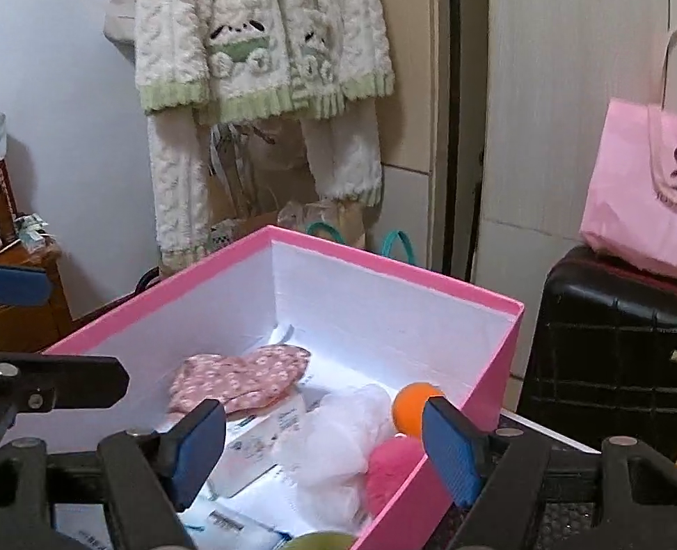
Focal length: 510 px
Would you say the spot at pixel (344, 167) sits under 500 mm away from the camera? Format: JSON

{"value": false}

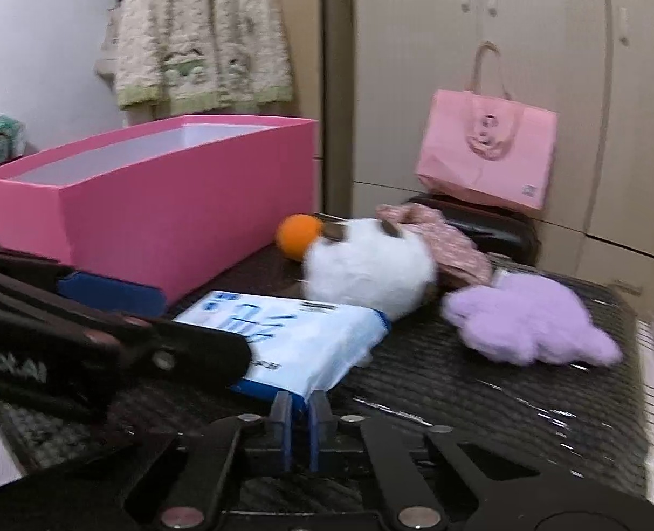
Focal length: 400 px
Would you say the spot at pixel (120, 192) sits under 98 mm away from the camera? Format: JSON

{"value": false}

